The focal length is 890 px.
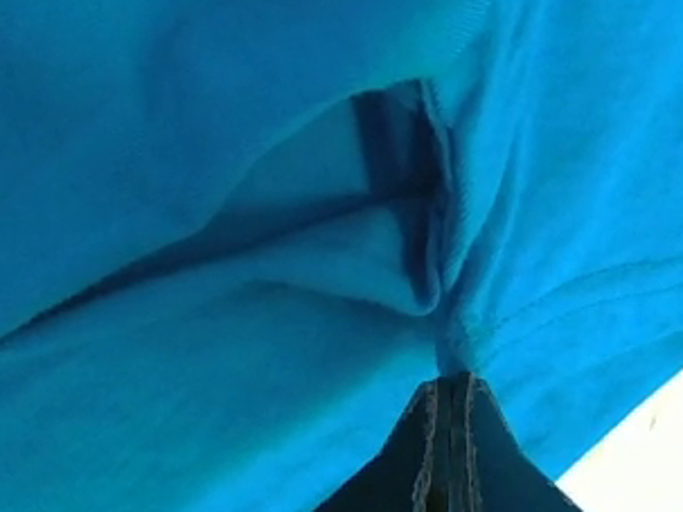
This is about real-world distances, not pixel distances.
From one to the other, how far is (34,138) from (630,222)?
109 millimetres

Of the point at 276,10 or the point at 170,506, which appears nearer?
the point at 276,10

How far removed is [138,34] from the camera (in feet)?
0.344

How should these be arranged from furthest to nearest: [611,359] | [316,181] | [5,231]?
[611,359] > [316,181] > [5,231]

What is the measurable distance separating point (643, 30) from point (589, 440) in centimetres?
10.9

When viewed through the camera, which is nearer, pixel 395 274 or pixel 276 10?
pixel 276 10

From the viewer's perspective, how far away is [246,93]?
0.350 ft

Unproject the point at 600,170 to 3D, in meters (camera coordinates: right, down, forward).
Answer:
(0.045, -0.015, 0.149)

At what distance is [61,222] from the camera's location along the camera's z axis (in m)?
0.107

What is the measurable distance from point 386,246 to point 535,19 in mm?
42

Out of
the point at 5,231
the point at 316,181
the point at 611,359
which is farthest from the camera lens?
the point at 611,359

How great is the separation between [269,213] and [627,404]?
0.429 ft

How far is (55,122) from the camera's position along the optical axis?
0.104 m

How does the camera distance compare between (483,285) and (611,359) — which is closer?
(483,285)

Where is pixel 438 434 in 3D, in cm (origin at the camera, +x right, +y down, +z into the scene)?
(1.3, 2.3, 11.5)

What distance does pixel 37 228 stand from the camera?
10.6 centimetres

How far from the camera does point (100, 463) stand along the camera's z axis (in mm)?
130

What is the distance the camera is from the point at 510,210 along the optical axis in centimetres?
14.2

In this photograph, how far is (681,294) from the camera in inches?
7.14

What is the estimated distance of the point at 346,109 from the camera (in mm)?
122

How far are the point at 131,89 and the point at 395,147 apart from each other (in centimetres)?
4.0

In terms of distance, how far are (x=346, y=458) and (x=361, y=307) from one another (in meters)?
0.035

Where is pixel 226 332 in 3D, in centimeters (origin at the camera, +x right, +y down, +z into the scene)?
(-1.6, 1.1, 13.2)
